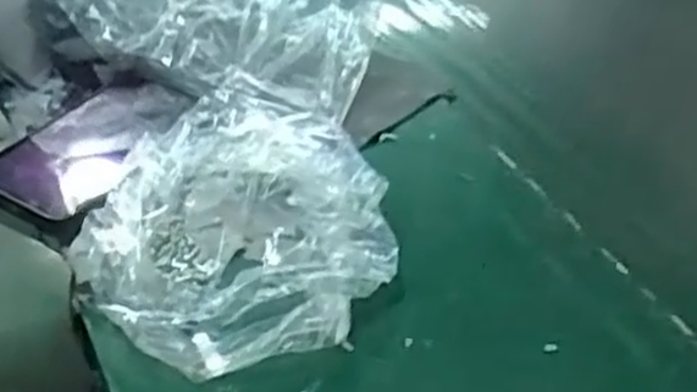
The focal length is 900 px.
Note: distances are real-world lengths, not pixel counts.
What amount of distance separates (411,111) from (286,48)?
0.121m

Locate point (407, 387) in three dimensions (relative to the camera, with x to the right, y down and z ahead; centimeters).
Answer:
(2.7, 9.2, 43.3)

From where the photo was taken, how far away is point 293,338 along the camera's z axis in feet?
1.403

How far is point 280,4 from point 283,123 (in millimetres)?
225

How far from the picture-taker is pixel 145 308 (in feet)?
1.383

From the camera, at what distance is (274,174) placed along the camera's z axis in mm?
491

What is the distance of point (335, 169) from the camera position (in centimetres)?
49.1

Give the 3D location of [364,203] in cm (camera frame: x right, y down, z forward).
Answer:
(0.8, 0.4, 49.9)

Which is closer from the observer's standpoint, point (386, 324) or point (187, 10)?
point (386, 324)

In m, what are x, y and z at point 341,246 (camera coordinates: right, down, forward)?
(-0.005, 0.026, 0.468)

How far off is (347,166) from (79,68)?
0.733 feet

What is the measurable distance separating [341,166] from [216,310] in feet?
0.363

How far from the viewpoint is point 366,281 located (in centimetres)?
46.2

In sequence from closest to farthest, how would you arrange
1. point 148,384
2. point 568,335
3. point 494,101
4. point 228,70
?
1. point 148,384
2. point 568,335
3. point 228,70
4. point 494,101

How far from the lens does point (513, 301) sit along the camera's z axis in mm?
486

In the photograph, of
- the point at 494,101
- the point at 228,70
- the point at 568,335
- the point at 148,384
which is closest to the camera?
the point at 148,384

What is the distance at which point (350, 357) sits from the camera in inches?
17.22

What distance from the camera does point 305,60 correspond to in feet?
2.176

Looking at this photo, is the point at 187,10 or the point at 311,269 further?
the point at 187,10

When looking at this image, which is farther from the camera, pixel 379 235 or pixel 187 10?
pixel 187 10

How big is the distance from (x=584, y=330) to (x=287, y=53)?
0.311 meters

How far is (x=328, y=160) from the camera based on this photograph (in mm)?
490

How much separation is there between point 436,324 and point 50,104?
302 mm
